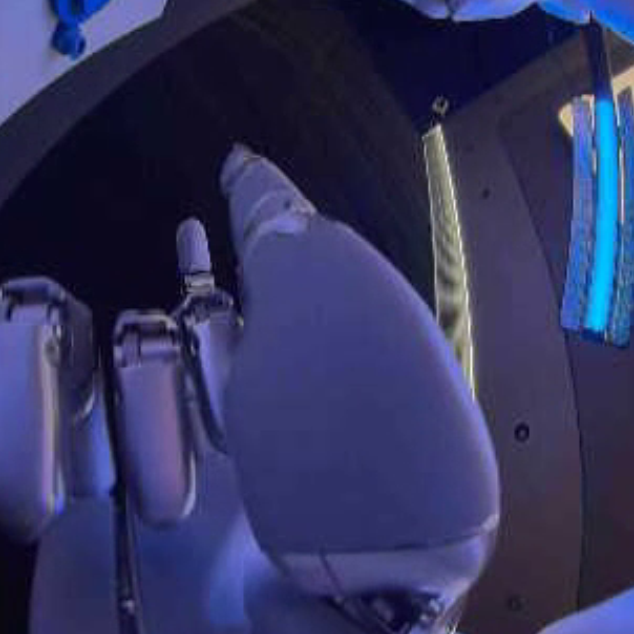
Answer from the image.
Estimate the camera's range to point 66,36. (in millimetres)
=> approximately 98 millimetres
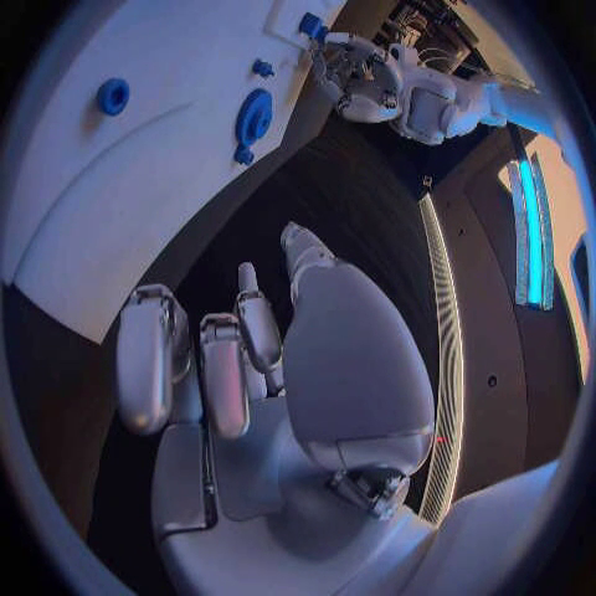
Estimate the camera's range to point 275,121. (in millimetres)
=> approximately 209 millimetres
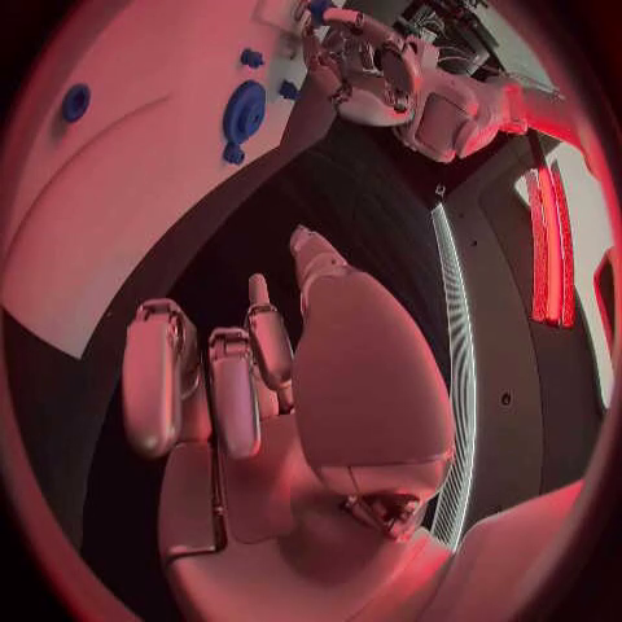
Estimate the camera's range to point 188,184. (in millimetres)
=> approximately 138 millimetres
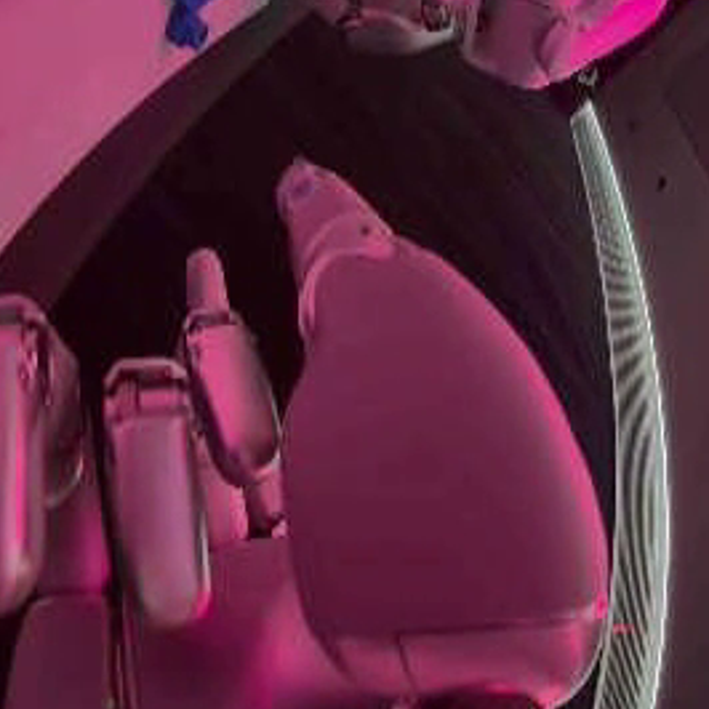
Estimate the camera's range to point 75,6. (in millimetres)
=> approximately 84 millimetres
